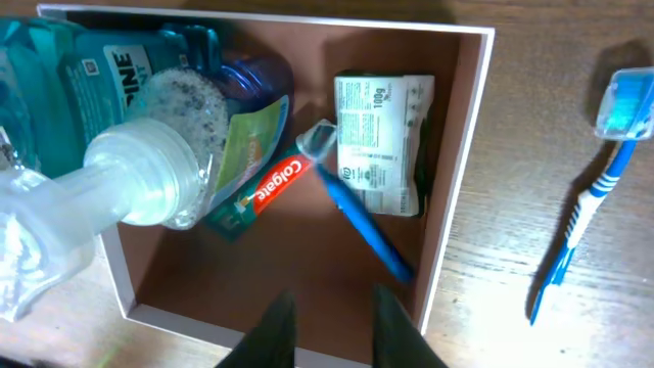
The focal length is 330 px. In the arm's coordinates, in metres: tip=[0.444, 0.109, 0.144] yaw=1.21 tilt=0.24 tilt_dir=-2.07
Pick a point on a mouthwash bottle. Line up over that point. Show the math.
Mouthwash bottle: pixel (76, 70)
Going straight down, the gripper lands at: (372, 164)
Gap right in the picture ≈ -0.109 m
Gap up in the picture ≈ 0.059 m
Picture right, in the arm's axes = (cos(yaw), sin(yaw)) = (cos(1.21), sin(1.21)) = (0.353, 0.936)
Picture up, in the arm's axes = (-sin(yaw), cos(yaw)) = (-0.936, 0.353)
Move = gap right × picture right + gap up × picture up = -0.109 × (0.353, 0.936) + 0.059 × (-0.936, 0.353) = (-0.094, -0.081) m
New position = tip + move = (0.444, 0.109) + (-0.094, -0.081) = (0.350, 0.028) m
Length of the move = √((-0.094)² + (-0.081)²) = 0.124 m
Lined up already (within 0.02 m)? 0.124 ≥ 0.02, so no
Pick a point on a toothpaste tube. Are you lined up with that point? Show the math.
Toothpaste tube: pixel (230, 219)
Going straight down, the gripper lands at: (372, 164)
Gap right in the picture ≈ -0.111 m
Gap up in the picture ≈ -0.062 m
Picture right, in the arm's axes = (cos(yaw), sin(yaw)) = (cos(1.21), sin(1.21)) = (0.353, 0.936)
Picture up, in the arm's axes = (-sin(yaw), cos(yaw)) = (-0.936, 0.353)
Move = gap right × picture right + gap up × picture up = -0.111 × (0.353, 0.936) + (-0.062) × (-0.936, 0.353) = (0.019, -0.126) m
New position = tip + move = (0.444, 0.109) + (0.019, -0.126) = (0.463, -0.017) m
Length of the move = √(0.019² + (-0.126)²) = 0.127 m
Lined up (within 0.02 m)? 0.127 ≥ 0.02, so no
